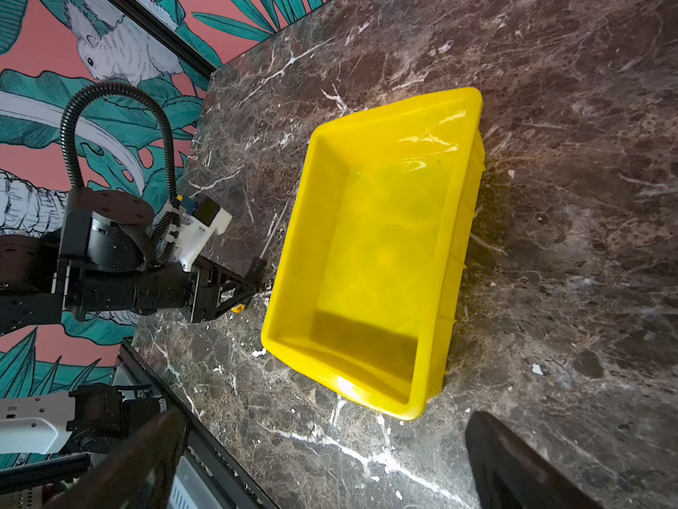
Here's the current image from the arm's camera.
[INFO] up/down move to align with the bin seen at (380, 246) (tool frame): 4.1 centimeters down
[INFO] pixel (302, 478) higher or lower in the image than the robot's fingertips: lower
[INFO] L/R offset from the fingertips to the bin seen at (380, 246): 6.9 centimeters to the right
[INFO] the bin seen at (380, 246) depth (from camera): 31.6 centimeters
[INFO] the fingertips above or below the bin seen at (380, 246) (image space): below
